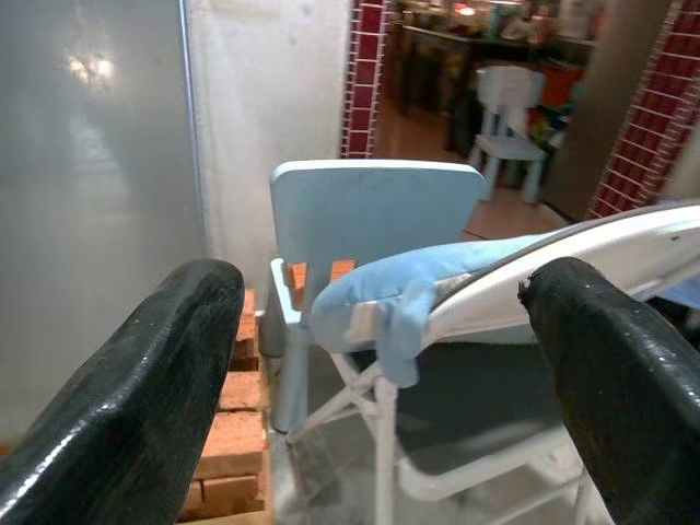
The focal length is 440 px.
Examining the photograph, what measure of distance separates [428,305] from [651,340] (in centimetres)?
32.9

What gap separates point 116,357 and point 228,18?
942mm

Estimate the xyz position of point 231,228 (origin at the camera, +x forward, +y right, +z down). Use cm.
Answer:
(102.9, -27.7, -7.2)

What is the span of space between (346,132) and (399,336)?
27.35 inches

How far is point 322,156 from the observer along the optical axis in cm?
101.6

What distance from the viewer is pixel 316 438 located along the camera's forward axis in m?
1.032

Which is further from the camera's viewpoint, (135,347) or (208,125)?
(208,125)

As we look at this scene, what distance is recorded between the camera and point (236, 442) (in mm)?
801

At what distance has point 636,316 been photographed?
0.071 metres

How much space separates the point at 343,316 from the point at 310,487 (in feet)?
2.115

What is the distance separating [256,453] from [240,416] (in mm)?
89

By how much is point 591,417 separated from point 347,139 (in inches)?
38.01

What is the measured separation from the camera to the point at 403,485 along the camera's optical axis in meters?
0.533

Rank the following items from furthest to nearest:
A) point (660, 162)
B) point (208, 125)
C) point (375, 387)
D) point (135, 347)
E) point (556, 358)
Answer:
point (660, 162), point (208, 125), point (375, 387), point (556, 358), point (135, 347)

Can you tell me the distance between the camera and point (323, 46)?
0.917 meters

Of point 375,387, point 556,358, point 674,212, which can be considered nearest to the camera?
point 556,358

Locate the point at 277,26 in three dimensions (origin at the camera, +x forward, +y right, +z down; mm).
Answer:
(883, -146, -469)

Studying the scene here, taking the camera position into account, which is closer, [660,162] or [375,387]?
[375,387]

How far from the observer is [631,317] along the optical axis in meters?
0.071

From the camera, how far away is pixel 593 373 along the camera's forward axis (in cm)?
7.5

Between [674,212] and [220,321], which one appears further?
[674,212]

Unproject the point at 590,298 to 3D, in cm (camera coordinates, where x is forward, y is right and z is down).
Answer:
(7.9, 4.3, 0.7)

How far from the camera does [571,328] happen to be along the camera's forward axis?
8.2 centimetres
